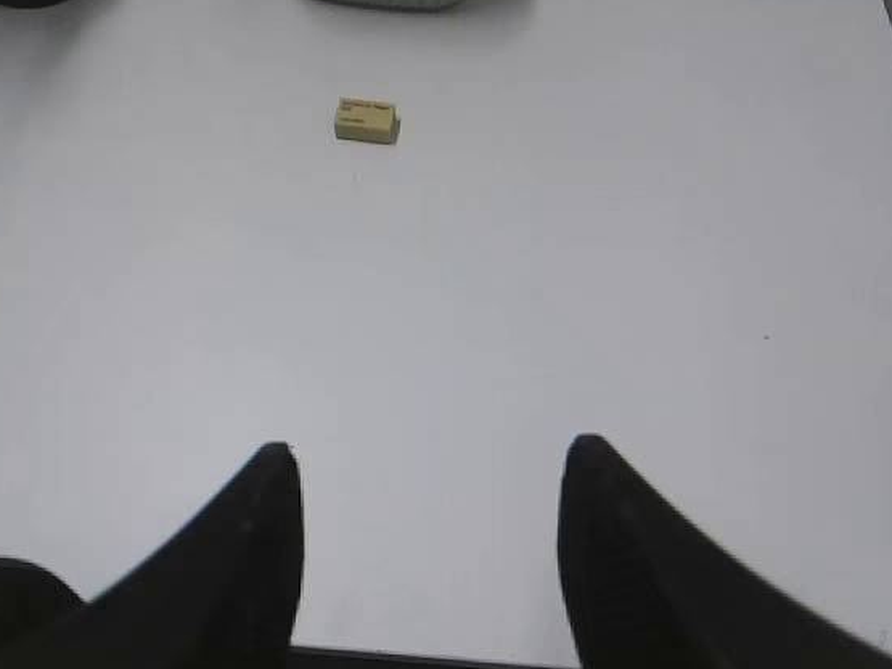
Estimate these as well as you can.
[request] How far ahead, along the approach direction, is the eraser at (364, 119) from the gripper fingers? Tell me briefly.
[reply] Around 34.6 centimetres forward.
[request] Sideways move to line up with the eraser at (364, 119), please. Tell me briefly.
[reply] 3.3 centimetres left.
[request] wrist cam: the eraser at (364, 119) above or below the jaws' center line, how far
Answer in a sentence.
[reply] Offset is 0.1 centimetres up.
